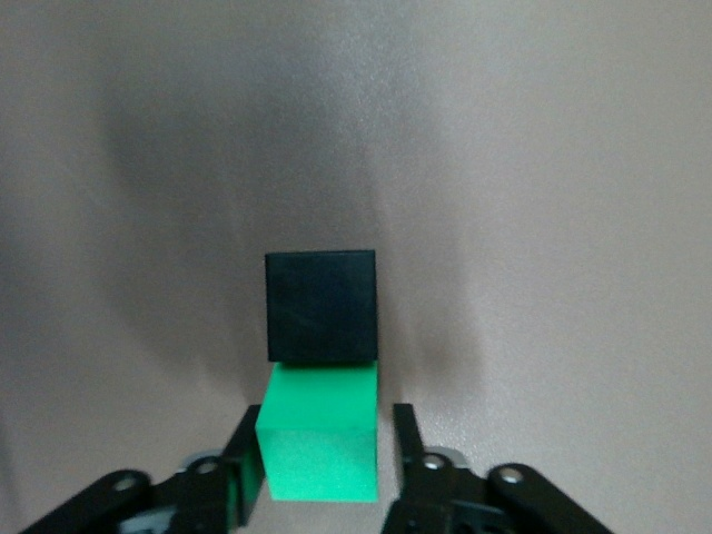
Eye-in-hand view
Q1. What is the distance between the green cube located at x=320, y=439 and the black cube located at x=320, y=306, measured point to point?
A1. 3.9 cm

Q2. Relative to the camera, is the green cube located at x=320, y=439 nearer than the surface at x=359, y=117?
A2. Yes

Q3. Let me know the depth of the black cube located at x=320, y=306.
A3. 13.1 cm

